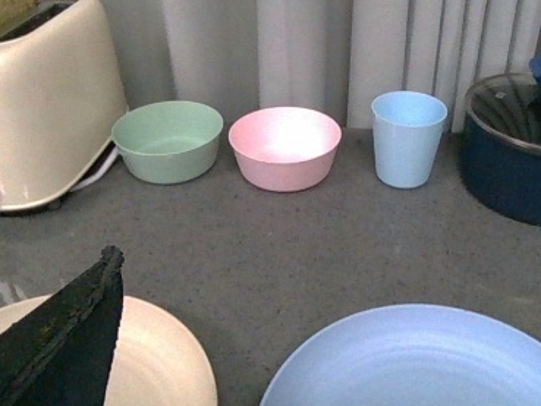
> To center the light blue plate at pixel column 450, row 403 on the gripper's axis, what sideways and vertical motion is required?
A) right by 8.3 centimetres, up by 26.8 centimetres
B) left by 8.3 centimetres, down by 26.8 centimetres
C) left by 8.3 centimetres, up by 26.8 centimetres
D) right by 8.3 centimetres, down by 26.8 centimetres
D
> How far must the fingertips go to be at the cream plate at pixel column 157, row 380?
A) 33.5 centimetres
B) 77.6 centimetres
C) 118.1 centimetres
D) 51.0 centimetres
A
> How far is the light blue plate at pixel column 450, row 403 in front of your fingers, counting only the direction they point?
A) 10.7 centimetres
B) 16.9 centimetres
B
